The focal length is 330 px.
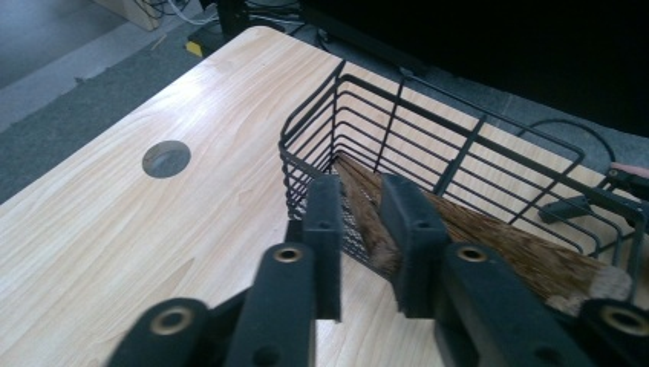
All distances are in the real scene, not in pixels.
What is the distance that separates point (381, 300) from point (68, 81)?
149.3 centimetres

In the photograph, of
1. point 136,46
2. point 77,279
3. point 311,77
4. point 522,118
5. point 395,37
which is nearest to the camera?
point 77,279

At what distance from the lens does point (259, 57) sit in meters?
0.443

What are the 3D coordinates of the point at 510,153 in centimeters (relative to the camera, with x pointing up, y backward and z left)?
(1.8, -20.5, -11.5)

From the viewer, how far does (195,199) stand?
0.324 m

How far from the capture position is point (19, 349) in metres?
0.249

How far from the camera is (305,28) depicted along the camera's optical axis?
4.882ft

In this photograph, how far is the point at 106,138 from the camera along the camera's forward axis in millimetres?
360

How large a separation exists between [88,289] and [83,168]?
0.431 feet

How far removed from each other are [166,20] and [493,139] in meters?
1.589

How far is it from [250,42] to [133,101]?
3.139 feet

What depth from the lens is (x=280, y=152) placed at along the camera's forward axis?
8.06 inches

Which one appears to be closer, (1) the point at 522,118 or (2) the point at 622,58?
(2) the point at 622,58

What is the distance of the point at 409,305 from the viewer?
8.0cm

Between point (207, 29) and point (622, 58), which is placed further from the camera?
point (207, 29)

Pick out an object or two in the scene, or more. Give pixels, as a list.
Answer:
- basket (459,115)
- utensil (528,256)

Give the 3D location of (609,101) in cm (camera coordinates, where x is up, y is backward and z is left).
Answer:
(23.1, -93.1, -80.5)

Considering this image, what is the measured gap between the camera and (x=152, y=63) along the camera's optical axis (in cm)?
132.0
